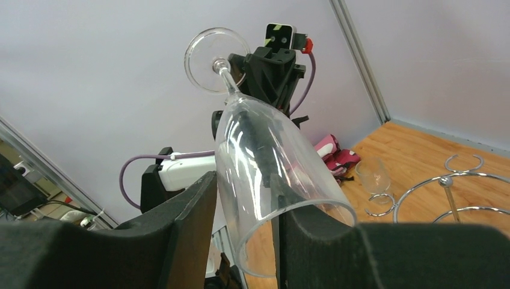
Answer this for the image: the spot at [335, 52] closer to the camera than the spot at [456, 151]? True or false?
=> False
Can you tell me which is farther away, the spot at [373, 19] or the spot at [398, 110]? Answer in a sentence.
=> That's the spot at [398, 110].
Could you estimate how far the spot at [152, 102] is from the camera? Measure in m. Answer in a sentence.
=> I'd say 0.791 metres.
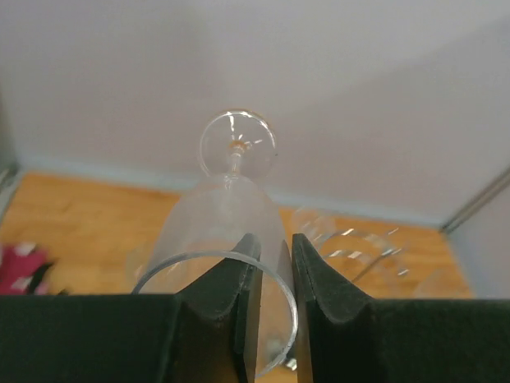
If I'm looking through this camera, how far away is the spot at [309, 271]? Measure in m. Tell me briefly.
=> 0.097 metres or so.
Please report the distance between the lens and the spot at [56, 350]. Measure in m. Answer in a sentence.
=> I'd say 0.032 metres.
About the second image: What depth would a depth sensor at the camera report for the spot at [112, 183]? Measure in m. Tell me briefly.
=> Maybe 0.821 metres.
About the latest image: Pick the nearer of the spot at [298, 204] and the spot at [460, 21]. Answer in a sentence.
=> It looks like the spot at [460, 21] is nearer.
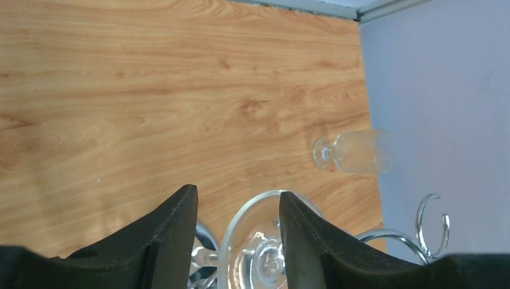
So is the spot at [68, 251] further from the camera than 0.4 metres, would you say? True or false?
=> False
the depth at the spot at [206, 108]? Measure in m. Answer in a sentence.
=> The spot at [206, 108] sits about 0.417 metres away.
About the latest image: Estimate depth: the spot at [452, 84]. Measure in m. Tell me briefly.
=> Looks like 0.673 metres.
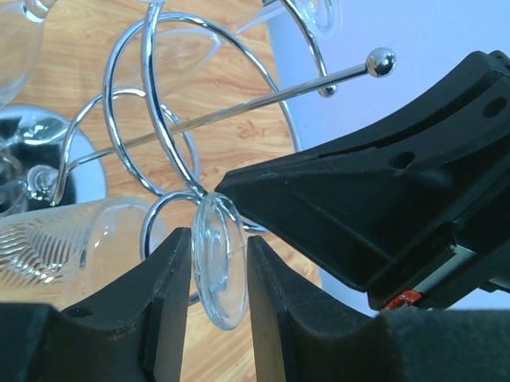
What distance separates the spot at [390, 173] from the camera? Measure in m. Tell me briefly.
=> 0.153 metres or so.
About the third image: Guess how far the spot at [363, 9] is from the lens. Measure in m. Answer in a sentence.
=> Its depth is about 0.738 metres.
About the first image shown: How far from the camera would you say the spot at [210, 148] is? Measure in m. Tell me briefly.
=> Close to 0.879 metres.
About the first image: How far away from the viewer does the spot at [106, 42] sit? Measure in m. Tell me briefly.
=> Close to 0.714 metres.
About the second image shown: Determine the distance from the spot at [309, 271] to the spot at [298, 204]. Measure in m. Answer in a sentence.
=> That's roughly 0.872 metres.
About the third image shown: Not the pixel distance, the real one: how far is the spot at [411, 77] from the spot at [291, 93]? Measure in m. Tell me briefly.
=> Looks like 0.339 metres.
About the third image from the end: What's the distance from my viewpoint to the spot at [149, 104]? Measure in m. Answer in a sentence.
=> It's 0.694 metres away.
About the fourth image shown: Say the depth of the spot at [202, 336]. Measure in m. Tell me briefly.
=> Roughly 0.492 metres.
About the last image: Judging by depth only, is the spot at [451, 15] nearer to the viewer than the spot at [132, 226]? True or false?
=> False
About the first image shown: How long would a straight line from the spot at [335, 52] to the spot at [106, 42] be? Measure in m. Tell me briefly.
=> Around 0.716 metres.
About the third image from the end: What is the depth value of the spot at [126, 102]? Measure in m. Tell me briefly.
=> Approximately 0.688 metres.
